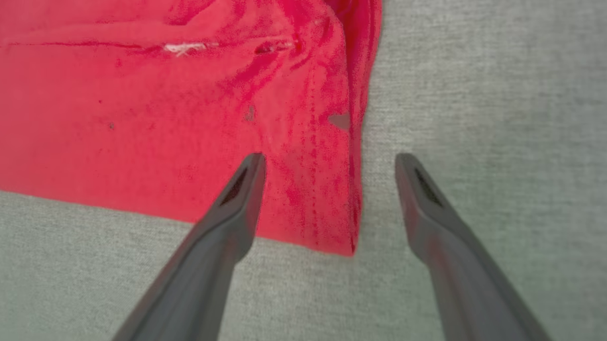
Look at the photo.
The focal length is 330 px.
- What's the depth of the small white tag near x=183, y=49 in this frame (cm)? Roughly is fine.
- 15 cm.
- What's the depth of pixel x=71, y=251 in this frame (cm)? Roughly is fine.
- 18 cm.
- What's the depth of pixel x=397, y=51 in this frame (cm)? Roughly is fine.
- 12 cm.
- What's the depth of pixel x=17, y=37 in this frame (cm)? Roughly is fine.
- 19 cm.
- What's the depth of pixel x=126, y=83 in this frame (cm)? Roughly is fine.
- 16 cm.
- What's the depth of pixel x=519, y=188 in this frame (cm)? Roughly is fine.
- 11 cm.
